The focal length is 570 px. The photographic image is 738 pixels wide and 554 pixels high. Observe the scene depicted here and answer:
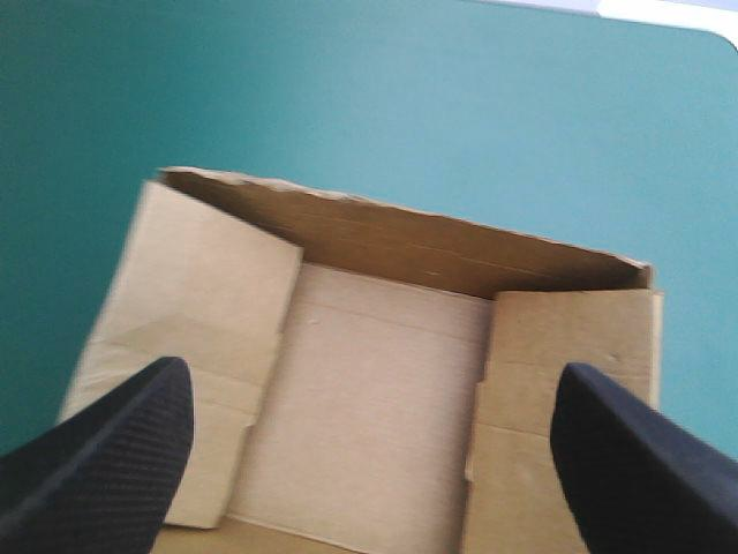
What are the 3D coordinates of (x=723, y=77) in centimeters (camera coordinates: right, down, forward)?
(28.7, -13.9, 46.3)

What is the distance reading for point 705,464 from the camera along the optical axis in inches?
3.22

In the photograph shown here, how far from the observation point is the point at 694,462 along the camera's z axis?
0.270 feet

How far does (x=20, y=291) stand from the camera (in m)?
0.42

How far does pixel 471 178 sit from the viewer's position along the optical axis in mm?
439

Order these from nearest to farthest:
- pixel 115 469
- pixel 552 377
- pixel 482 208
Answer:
1. pixel 115 469
2. pixel 552 377
3. pixel 482 208

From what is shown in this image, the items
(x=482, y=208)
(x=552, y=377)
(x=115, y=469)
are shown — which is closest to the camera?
(x=115, y=469)

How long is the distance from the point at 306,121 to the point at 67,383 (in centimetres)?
25.7

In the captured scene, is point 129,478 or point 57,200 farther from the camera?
point 57,200

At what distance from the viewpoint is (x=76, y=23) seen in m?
0.49

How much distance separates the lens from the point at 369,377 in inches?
15.15

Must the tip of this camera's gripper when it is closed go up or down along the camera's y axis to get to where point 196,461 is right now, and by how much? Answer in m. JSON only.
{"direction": "down", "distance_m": 0.090}

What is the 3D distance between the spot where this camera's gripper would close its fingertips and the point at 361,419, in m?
0.27

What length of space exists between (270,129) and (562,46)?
0.818 feet

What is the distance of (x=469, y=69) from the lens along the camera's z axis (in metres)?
0.47

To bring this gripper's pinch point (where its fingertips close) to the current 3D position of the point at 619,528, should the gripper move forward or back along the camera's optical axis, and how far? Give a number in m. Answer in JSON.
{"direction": "back", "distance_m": 0.027}

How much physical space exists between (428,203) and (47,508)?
1.242 feet

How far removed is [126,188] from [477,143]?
0.28 meters

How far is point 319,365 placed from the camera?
0.39 metres

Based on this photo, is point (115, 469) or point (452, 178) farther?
point (452, 178)

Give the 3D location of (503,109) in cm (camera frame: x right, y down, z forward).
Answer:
(10.8, -11.3, 45.7)

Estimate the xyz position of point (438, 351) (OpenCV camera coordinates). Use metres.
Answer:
(0.049, 0.069, 0.391)

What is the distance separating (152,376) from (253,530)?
0.29 metres

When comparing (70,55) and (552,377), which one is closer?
(552,377)

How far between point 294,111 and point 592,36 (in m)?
0.25

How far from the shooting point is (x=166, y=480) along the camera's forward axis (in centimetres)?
10.9

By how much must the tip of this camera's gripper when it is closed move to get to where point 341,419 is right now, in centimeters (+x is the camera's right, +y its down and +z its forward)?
(-1.8, 7.9, 25.4)
